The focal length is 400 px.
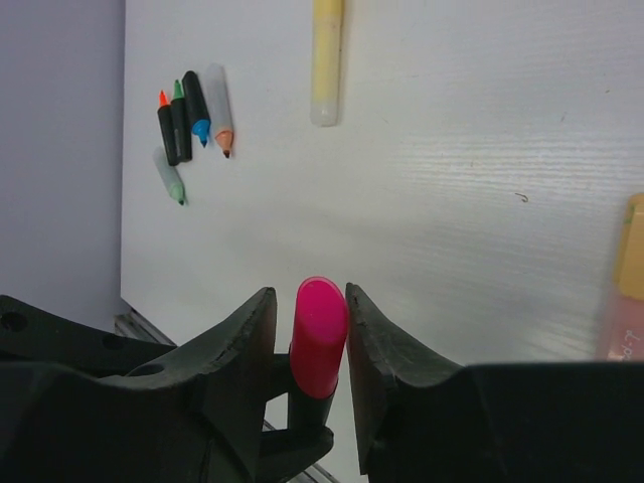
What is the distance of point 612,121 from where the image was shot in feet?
0.591

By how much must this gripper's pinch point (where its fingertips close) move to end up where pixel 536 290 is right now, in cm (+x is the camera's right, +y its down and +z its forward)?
(11.7, 0.5, 5.7)

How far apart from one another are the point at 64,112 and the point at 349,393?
602 mm

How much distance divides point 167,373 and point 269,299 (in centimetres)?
6.0

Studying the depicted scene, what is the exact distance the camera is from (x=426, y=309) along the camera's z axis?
25.5cm

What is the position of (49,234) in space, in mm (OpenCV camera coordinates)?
(-432, -15, 620)

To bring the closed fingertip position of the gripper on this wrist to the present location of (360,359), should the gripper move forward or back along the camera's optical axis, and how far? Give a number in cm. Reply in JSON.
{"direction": "back", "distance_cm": 6.8}

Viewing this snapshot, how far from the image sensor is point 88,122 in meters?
0.628

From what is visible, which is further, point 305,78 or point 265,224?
point 265,224

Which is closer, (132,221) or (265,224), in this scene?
(265,224)

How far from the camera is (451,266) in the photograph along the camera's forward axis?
24.1 centimetres

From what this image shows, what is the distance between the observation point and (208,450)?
6.4cm

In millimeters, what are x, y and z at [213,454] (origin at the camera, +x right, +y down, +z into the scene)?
(-19, 35, 67)

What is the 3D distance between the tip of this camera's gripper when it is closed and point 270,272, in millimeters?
229

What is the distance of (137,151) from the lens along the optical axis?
604 millimetres

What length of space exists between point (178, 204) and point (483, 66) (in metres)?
0.401

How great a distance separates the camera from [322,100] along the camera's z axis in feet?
0.996

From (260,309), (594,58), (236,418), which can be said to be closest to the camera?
(236,418)

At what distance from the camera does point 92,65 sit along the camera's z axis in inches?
24.27

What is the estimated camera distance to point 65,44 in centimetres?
58.8

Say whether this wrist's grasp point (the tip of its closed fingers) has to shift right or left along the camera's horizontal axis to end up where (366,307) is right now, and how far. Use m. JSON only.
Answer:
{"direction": "right", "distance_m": 0.018}

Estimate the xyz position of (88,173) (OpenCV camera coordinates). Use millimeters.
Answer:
(-384, -116, 642)

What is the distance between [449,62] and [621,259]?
143mm

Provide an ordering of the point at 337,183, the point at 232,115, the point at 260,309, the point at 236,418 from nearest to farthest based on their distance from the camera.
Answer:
1. the point at 236,418
2. the point at 260,309
3. the point at 337,183
4. the point at 232,115

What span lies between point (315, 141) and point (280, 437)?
0.779 feet

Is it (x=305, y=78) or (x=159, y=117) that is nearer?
(x=305, y=78)

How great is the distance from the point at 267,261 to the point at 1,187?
0.464 meters
